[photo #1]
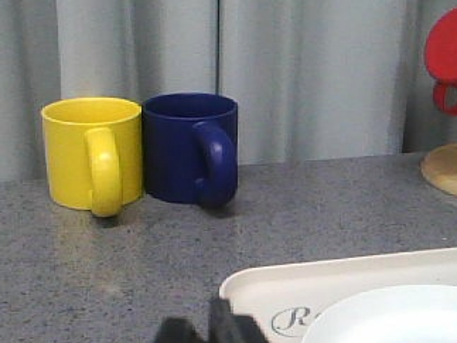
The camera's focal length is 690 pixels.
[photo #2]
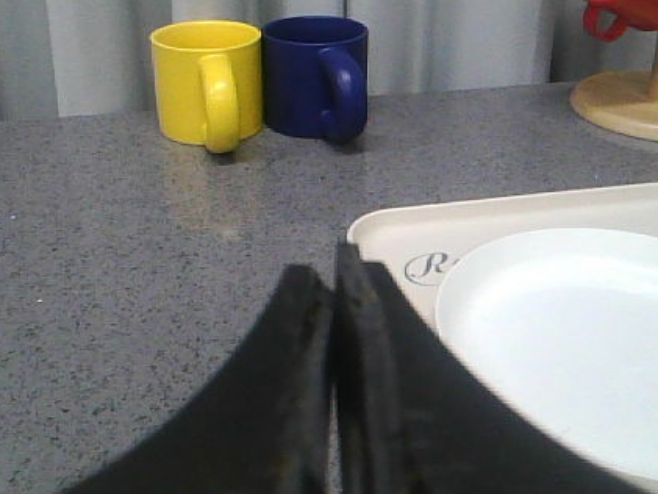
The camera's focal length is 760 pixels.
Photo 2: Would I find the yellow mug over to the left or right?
left
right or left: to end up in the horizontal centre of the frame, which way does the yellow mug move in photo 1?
right
